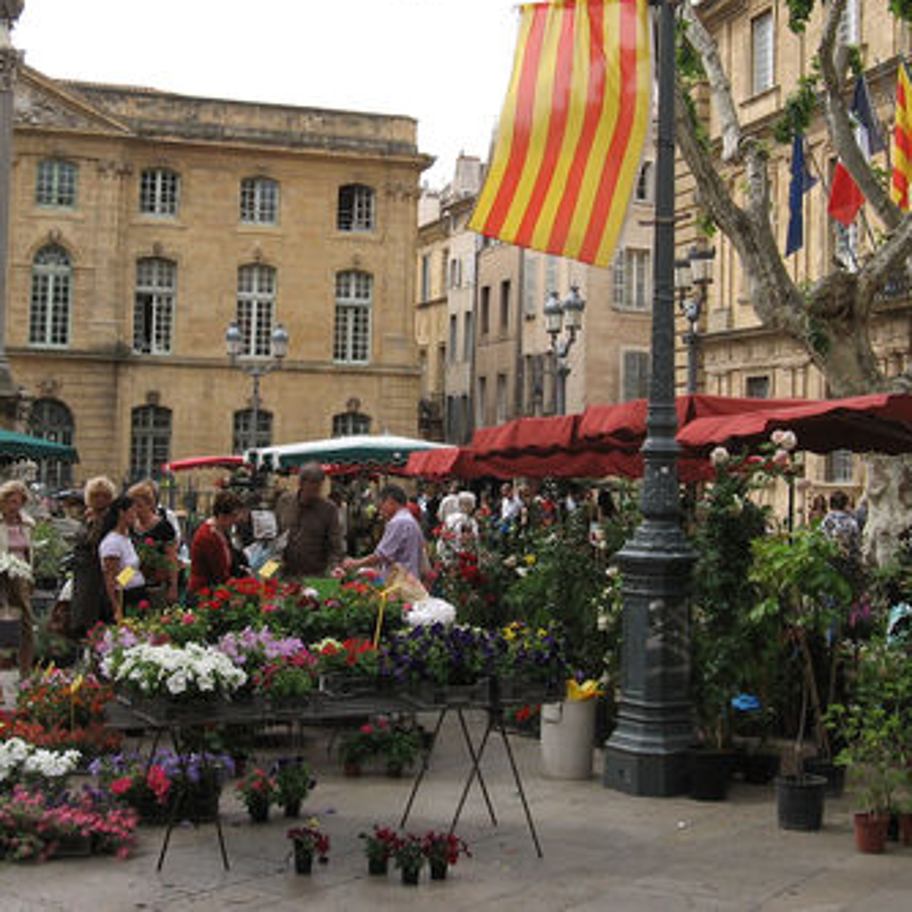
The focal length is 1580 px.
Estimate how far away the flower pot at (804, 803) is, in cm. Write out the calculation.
Opposite edges: (801, 774), (801, 832)
Physical size ≈ 30.9 cm
Size in pixels = 832 − 774 = 58 px
Distance = focal length × physical size ÷ size in pixels = 1580 × 30.9 ÷ 58 = 841.8 cm
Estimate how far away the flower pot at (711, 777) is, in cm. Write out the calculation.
Opposite edges: (711, 746), (711, 801)
Physical size ≈ 31.7 cm
Size in pixels = 801 − 746 = 55 px
Distance = focal length × physical size ÷ size in pixels = 1580 × 31.7 ÷ 55 = 910.7 cm
